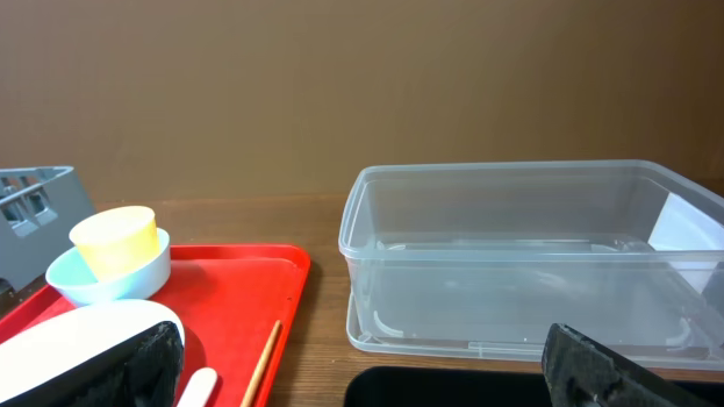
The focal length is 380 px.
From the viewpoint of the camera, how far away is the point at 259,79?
1.848 feet

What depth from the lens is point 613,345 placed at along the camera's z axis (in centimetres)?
30.5

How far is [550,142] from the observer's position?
1.871 ft

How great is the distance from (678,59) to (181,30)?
2.269 ft

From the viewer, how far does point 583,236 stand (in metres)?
0.43

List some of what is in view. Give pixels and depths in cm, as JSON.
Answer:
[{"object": "plain brown wall", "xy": [344, 87], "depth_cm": 55.9}]

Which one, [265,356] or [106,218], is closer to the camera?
[265,356]

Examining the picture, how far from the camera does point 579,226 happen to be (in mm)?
429

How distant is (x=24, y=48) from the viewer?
0.57 meters

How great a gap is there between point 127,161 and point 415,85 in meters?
0.50

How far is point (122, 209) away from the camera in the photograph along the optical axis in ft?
1.35

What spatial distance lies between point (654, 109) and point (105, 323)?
738 mm

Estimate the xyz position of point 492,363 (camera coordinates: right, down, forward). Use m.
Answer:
(0.107, 0.131, 0.309)

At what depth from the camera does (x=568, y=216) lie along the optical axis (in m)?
0.43

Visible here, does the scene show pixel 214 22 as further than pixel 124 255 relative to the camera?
Yes

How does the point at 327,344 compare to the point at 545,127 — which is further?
the point at 545,127

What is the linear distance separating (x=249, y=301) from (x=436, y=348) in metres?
0.20

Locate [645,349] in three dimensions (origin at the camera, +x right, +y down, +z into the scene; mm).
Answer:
(230, 118, 302)
